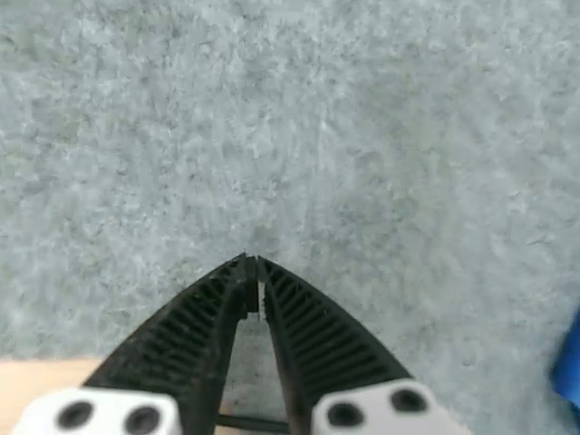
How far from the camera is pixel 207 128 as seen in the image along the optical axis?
0.466 feet

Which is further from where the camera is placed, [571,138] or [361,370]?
[571,138]

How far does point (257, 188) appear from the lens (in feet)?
0.483

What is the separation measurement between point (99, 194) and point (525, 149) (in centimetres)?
17.4

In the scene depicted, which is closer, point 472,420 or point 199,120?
point 199,120

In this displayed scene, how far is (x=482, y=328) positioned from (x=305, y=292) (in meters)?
0.105

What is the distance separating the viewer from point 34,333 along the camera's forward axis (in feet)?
0.417

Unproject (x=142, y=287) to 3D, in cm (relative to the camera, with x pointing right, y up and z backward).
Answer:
(-4.7, -2.5, -13.6)

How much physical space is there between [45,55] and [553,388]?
0.242 m

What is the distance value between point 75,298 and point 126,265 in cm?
1.8

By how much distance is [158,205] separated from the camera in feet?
0.451

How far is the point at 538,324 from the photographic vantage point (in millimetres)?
185

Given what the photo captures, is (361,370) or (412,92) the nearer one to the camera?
(361,370)

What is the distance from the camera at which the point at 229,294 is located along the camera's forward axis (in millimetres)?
111

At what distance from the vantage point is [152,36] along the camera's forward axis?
0.448 feet

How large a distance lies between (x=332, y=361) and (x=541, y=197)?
0.147 m

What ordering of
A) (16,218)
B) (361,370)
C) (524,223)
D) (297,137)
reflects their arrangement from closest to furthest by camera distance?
1. (361,370)
2. (16,218)
3. (297,137)
4. (524,223)

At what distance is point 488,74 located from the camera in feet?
0.580

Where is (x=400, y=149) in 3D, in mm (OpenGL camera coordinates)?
(46, 25, -164)

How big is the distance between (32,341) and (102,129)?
2.72 inches

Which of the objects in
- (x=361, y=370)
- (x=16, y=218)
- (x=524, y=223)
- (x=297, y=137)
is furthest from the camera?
(x=524, y=223)

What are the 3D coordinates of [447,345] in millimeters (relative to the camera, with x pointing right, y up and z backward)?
(67, -55, -171)

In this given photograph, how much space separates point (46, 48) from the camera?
12.8 cm
